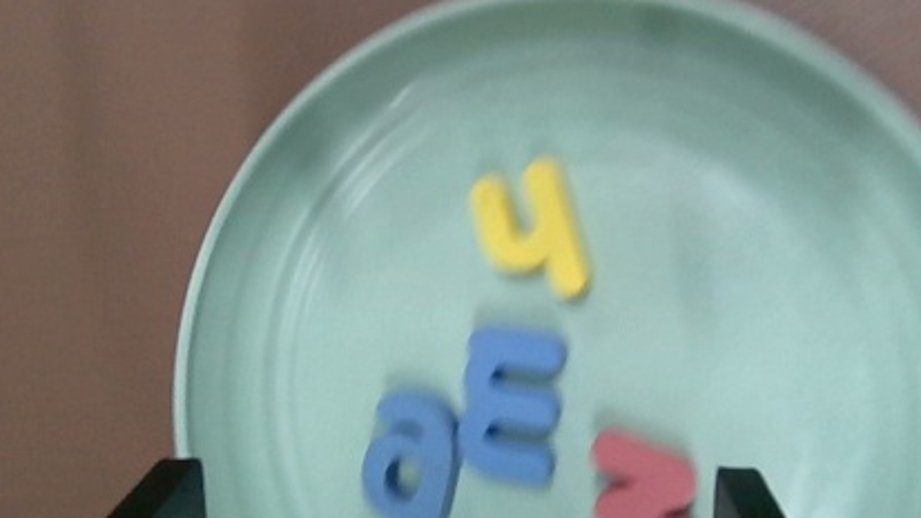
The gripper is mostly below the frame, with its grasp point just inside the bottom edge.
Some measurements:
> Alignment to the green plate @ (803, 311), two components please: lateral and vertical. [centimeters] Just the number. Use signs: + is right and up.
(+7.7, +2.9)
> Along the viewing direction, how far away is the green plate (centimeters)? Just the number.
20.1
